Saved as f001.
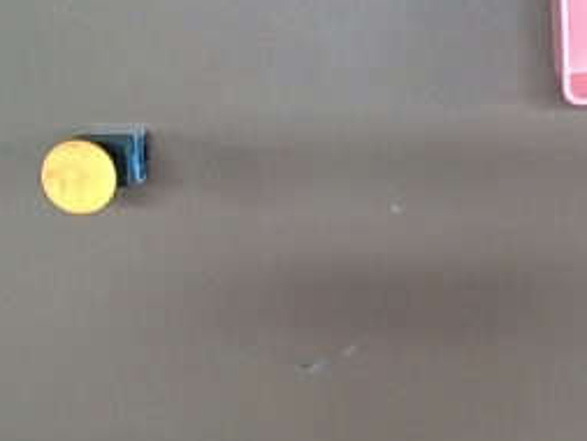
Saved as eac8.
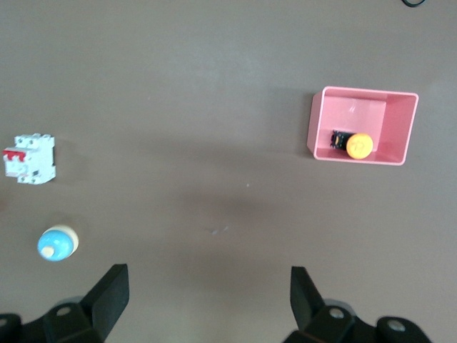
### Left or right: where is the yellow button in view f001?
Left.

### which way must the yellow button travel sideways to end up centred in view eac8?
Left.

